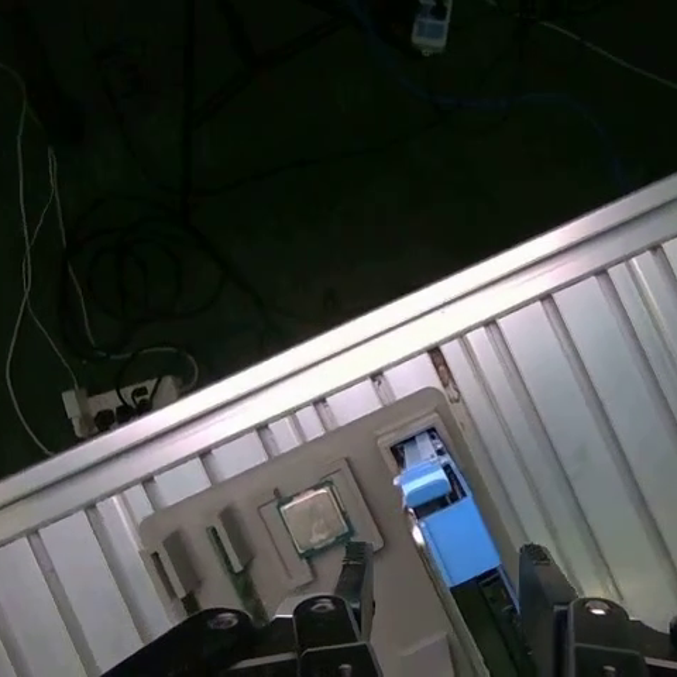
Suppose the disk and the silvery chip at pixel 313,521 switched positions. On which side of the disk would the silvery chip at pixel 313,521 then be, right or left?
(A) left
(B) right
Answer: B
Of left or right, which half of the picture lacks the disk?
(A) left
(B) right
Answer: A
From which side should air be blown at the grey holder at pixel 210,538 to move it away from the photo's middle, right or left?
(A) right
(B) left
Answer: A
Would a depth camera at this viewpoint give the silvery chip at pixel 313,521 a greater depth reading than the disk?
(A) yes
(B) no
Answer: A
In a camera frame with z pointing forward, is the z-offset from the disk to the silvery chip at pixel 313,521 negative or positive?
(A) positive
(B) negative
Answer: A
